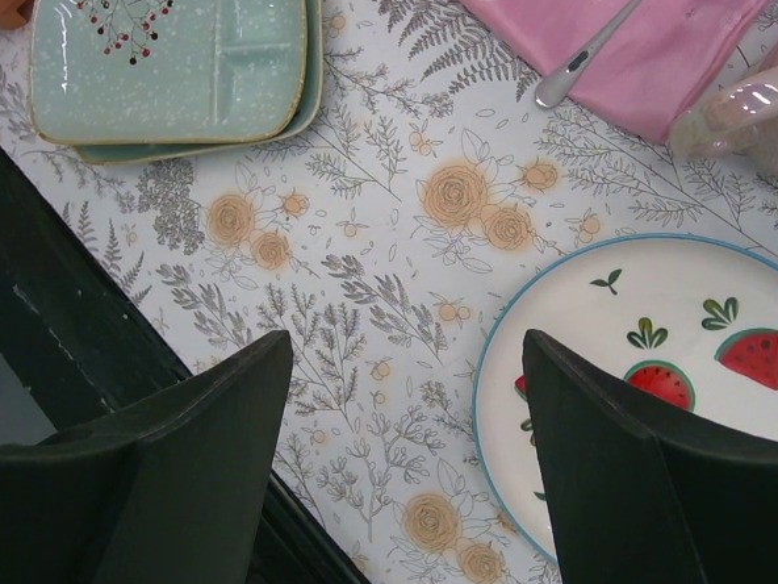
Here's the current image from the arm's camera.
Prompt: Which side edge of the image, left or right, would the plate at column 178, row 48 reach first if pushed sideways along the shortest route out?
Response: left

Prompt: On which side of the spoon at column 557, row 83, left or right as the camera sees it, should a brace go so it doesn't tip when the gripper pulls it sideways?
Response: left

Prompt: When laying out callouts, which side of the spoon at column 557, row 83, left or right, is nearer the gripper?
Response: left

